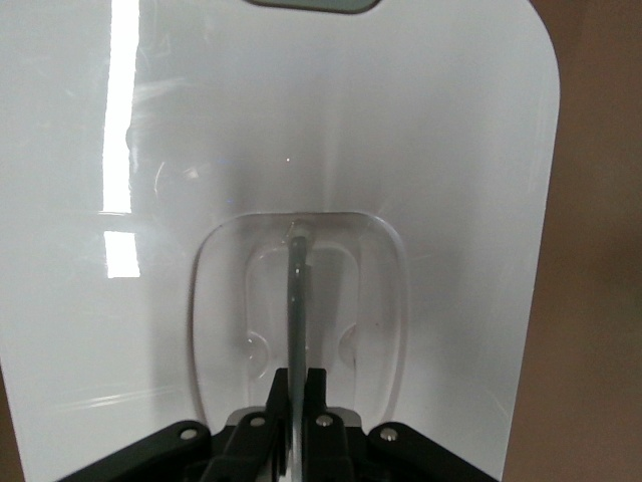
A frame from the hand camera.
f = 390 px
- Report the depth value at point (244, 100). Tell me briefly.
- It's roughly 18 cm from the lens.
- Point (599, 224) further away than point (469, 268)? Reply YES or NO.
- YES
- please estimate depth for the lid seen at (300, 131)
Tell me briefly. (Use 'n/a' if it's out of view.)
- I'd say 19 cm.
